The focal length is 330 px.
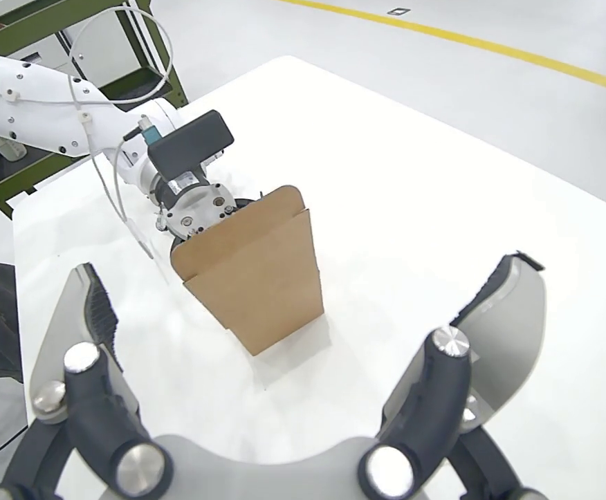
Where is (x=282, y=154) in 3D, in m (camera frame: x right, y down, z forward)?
(-0.035, -0.136, 0.474)

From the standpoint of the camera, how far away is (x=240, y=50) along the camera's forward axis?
2.300 m

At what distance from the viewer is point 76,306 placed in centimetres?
9.1

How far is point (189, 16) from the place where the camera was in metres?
3.009

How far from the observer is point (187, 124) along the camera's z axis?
0.256m

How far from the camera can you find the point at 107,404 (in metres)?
0.068

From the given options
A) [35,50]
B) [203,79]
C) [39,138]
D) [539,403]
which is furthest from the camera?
[203,79]

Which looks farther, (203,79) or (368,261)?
(203,79)

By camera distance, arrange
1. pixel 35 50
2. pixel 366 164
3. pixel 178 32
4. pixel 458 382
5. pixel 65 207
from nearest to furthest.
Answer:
pixel 458 382 → pixel 366 164 → pixel 65 207 → pixel 35 50 → pixel 178 32

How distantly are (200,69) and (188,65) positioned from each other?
0.174 metres

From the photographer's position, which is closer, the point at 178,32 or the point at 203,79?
the point at 203,79

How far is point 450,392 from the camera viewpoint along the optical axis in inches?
2.79

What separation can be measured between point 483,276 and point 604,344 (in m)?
0.103

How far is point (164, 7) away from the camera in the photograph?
339.3cm

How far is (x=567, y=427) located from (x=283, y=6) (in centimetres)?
331.6

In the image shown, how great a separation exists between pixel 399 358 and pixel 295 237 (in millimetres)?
148

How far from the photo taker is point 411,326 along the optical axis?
305mm

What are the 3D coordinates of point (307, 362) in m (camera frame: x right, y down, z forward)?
(0.001, 0.102, 0.299)

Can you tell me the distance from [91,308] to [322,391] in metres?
0.230

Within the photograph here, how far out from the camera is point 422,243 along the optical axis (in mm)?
352

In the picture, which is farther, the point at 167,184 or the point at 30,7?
the point at 30,7

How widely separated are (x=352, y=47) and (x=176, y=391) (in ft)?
7.408

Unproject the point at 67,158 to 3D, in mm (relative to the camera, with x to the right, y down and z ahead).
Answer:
(-698, -268, 906)
